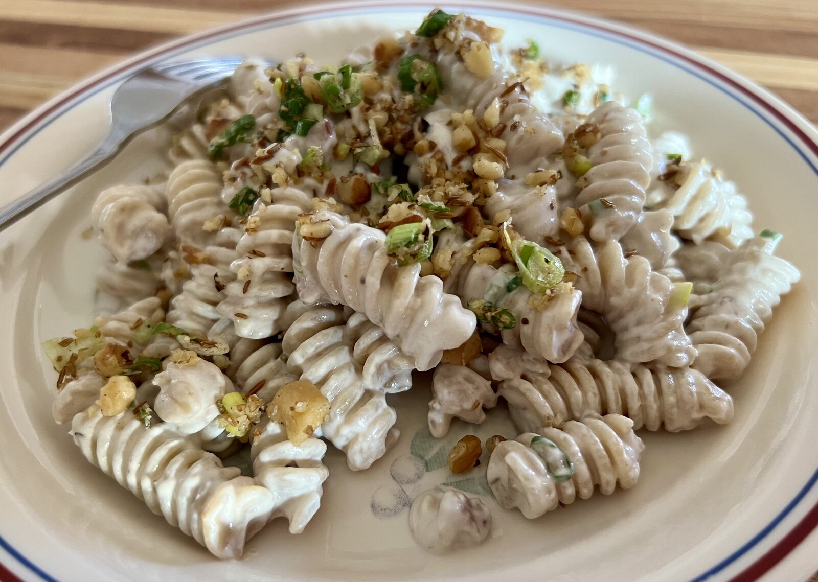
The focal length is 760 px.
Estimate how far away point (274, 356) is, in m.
0.16
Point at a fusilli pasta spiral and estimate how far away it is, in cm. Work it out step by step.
Location: (608, 392)
Edge pixels: (500, 384), (732, 402)
Size in pixels = sqrt((732 - 500)^2 + (402 - 384)^2) = 233 px
Real size: about 4.6 cm
Distance from the camera = focal length * real size / size in pixels = 760 * 4.6 / 233 = 15.0 cm
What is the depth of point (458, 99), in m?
0.18
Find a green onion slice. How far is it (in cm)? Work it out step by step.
Location: (535, 264)
Edge pixels: (501, 229), (555, 286)
Size in pixels = sqrt((555 - 501)^2 + (286 - 229)^2) = 79 px
Real size: about 1.5 cm
Distance from the camera = focal length * real size / size in pixels = 760 * 1.5 / 79 = 14.4 cm
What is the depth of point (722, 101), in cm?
20.7
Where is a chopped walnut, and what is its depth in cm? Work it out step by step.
Location: (298, 410)
Edge pixels: (296, 445), (301, 380)
Size in pixels = sqrt((301 - 296)^2 + (445 - 380)^2) = 65 px
Real size: about 1.2 cm
Distance from the camera = focal length * real size / size in pixels = 760 * 1.2 / 65 = 14.0 cm
